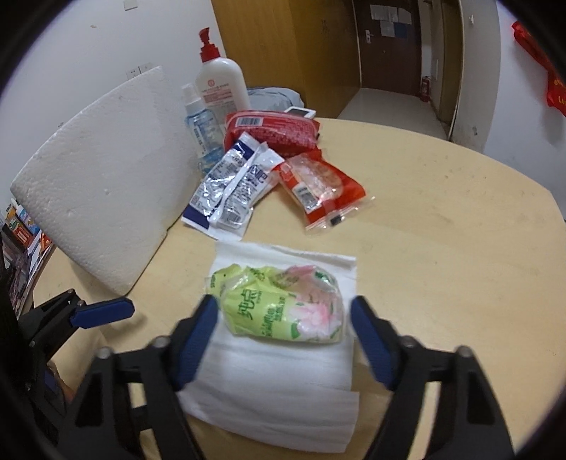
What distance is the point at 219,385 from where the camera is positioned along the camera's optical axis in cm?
11.3

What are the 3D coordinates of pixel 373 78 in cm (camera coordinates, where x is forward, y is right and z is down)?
(263.7, 151.2, -273.1)

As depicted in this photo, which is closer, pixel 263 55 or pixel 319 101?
pixel 263 55

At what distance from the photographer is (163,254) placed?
7.82 inches

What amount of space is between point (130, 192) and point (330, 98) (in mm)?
2156

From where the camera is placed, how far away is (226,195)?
20.4 cm

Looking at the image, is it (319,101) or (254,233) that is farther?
(319,101)

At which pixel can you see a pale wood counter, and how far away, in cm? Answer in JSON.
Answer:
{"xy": [442, 219], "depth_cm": 16.6}

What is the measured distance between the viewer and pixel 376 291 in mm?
141

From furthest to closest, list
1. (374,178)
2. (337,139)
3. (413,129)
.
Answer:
(413,129) > (337,139) > (374,178)

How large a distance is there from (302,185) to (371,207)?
68 millimetres

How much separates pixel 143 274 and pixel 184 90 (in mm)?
203

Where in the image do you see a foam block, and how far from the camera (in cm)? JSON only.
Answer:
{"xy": [105, 197], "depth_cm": 13.4}

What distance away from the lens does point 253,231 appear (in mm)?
195

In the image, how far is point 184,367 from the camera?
6.6cm

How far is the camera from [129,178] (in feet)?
0.500

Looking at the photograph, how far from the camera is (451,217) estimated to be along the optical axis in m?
0.165

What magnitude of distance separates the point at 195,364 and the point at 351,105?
2.995m

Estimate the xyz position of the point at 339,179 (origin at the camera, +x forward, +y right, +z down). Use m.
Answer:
(0.187, 0.051, -0.056)

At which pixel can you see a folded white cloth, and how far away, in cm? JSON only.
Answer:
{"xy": [276, 381], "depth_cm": 11.1}
